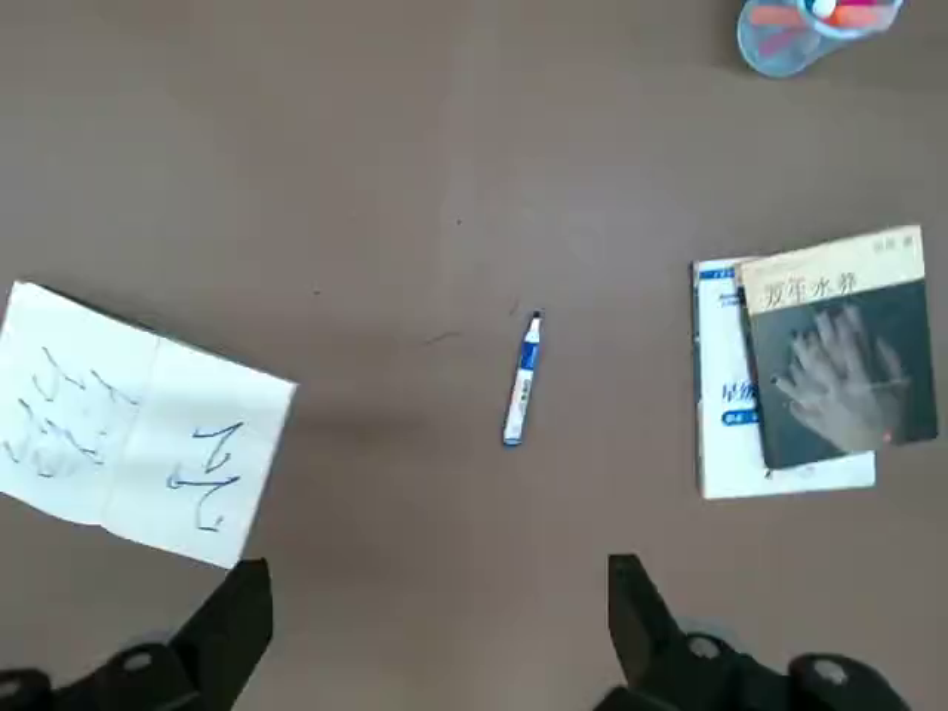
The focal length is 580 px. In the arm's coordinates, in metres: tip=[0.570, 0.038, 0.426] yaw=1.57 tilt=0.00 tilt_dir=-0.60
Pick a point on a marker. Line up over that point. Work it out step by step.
Marker: pixel (531, 341)
Spot straight below the gripper: (469, 362)
Offset right in the picture ≈ 0.060 m
Offset up in the picture ≈ 0.022 m
Picture right, in the arm's axes = (cos(yaw), sin(yaw)) = (cos(1.57), sin(1.57)) = (0.001, 1.000)
Picture up, in the arm's axes = (-sin(yaw), cos(yaw)) = (-1.000, 0.001)
Move = offset right × picture right + offset up × picture up = 0.060 × (0.001, 1.000) + 0.022 × (-1.000, 0.001) = (-0.022, 0.060) m
Target = tip + move = (0.570, 0.038) + (-0.022, 0.060) = (0.548, 0.098) m
Length of the move = √((-0.022)² + 0.060²) = 0.064 m
Lined up to begin with (within 0.02 m)? 0.064 ≥ 0.02, so no
